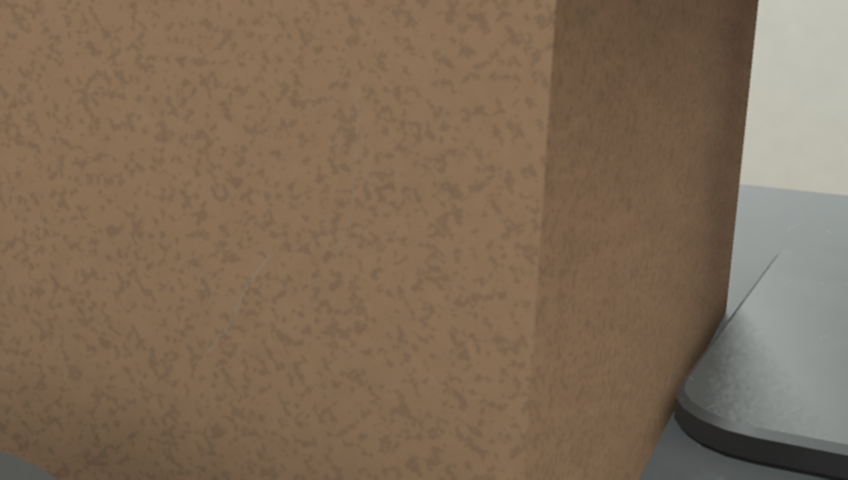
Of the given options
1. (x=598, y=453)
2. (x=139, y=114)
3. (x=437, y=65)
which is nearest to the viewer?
(x=437, y=65)

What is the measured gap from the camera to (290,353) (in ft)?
0.67

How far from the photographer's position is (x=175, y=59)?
20.0 centimetres

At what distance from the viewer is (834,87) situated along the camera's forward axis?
3.46 metres

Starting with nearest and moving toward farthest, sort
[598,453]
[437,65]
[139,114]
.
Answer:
[437,65], [139,114], [598,453]

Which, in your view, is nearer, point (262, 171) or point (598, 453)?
point (262, 171)

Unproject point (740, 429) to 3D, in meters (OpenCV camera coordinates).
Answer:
(0.080, 0.048, 0.311)

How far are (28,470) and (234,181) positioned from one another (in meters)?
0.06

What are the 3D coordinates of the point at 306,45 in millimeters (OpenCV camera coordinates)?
(-18, -30, 191)

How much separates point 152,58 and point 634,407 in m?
0.14

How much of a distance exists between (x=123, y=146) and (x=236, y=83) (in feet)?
0.08

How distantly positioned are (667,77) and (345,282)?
0.10 metres

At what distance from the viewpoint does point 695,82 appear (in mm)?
307

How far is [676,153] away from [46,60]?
0.491ft

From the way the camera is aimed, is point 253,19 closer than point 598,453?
Yes

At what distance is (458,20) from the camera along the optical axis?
18.2 centimetres

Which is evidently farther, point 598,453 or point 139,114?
point 598,453

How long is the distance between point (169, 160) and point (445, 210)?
0.05m

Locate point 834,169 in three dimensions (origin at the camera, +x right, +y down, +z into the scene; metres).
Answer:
(1.168, -0.201, 3.515)

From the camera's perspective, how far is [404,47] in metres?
0.19

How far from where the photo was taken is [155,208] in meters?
0.21

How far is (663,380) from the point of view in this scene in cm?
31.9

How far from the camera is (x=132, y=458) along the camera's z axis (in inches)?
8.69
